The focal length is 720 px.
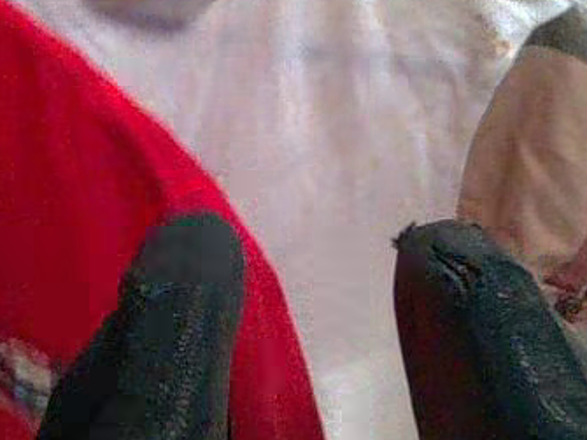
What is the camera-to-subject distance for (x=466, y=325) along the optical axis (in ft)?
0.243

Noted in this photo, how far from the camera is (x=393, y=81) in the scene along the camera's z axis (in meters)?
0.294

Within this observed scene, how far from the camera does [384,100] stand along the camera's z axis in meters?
0.300

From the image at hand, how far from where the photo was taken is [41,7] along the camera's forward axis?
0.311 m

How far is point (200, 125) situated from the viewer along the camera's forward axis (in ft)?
1.074

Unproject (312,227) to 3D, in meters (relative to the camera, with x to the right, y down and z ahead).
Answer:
(0.009, 0.003, 0.340)

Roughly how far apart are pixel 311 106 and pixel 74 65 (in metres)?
0.120

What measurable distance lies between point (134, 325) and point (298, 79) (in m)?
0.242

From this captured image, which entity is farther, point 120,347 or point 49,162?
point 49,162

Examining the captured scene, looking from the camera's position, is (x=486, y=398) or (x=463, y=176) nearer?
(x=486, y=398)

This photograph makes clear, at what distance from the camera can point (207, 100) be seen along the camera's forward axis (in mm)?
320

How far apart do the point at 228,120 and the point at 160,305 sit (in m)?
0.255

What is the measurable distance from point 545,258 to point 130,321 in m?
0.245

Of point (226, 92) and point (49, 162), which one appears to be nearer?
point (49, 162)

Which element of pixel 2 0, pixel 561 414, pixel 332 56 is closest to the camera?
pixel 561 414

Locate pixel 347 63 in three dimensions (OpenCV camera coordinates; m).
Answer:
(0.022, -0.064, 0.294)

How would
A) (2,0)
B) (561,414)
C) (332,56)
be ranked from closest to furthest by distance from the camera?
1. (561,414)
2. (2,0)
3. (332,56)

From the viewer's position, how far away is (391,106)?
0.984ft

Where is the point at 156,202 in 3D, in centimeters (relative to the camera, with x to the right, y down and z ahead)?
(-4.3, -0.5, 22.1)

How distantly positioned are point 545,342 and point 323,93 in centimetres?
24.4

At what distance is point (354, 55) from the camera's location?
0.291 meters

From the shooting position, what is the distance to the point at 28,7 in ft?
1.022

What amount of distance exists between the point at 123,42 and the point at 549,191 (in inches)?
7.46
